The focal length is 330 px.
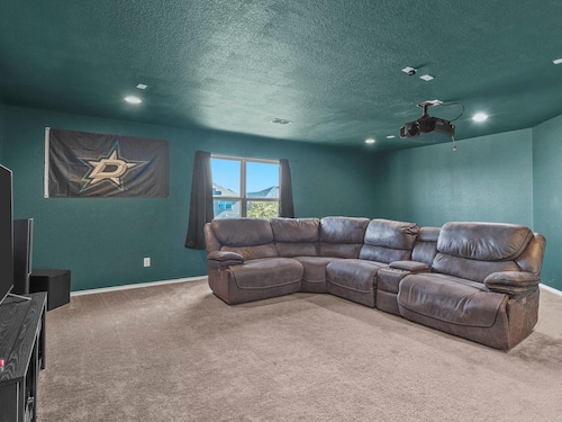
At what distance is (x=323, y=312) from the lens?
11.8 feet

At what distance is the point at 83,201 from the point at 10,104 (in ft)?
4.49

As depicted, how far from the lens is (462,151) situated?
577 centimetres

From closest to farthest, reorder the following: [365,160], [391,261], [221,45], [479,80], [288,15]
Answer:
1. [288,15]
2. [221,45]
3. [479,80]
4. [391,261]
5. [365,160]

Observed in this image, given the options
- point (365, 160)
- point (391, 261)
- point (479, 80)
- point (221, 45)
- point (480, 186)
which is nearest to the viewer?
point (221, 45)

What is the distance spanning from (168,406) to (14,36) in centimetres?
267

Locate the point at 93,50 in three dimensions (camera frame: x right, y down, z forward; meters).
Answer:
(-1.42, -1.23, 2.60)

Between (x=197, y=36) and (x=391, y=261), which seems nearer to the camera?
(x=197, y=36)

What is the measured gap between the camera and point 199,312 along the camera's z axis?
364 cm

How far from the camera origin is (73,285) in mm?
4492

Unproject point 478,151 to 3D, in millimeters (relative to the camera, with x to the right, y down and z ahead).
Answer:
(3414, -1030, 5522)

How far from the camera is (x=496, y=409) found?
6.02ft

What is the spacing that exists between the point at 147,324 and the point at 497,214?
5315 mm

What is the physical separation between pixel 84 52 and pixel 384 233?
365 cm

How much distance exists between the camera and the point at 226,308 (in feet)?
12.3

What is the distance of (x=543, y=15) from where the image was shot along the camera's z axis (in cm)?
195

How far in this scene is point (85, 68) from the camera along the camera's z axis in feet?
9.70

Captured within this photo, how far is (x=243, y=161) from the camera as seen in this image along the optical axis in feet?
19.6

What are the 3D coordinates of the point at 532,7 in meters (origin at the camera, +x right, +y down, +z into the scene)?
(1.51, -1.22, 1.88)

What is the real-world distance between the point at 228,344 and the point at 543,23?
325cm

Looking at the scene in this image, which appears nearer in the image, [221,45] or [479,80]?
[221,45]

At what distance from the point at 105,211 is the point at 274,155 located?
2933 mm

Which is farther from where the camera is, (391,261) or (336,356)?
(391,261)
